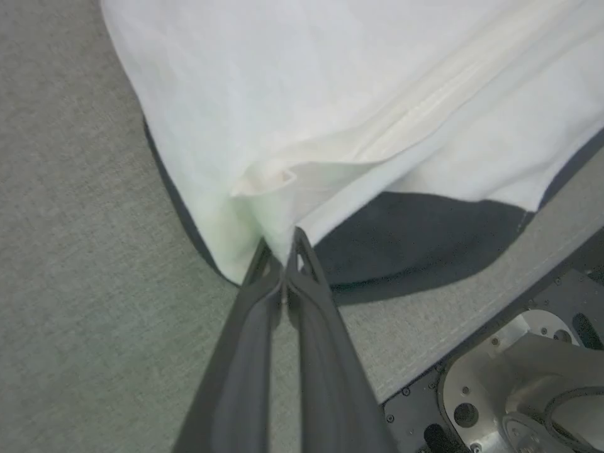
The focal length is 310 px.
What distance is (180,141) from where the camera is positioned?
11.4cm

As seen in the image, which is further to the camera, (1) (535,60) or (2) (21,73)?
(1) (535,60)

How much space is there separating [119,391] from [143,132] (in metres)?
0.108

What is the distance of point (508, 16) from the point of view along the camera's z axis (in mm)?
141

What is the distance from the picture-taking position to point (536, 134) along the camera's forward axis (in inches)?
5.53

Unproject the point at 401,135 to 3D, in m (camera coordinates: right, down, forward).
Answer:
(0.040, -0.037, 0.127)

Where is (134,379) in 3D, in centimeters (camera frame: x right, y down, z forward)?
(-6.9, 6.3, 12.3)

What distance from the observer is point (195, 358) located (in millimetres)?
127

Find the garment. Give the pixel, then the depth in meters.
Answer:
(346,94), 0.126 meters

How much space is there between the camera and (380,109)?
12.8 centimetres

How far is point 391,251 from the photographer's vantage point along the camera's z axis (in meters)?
0.133

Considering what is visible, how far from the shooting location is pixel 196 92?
11.2cm

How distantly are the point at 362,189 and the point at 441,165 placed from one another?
38mm

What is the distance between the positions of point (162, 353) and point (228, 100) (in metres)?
0.106

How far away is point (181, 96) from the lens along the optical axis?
112 millimetres

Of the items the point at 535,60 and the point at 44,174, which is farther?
the point at 535,60

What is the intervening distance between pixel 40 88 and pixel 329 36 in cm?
12.2
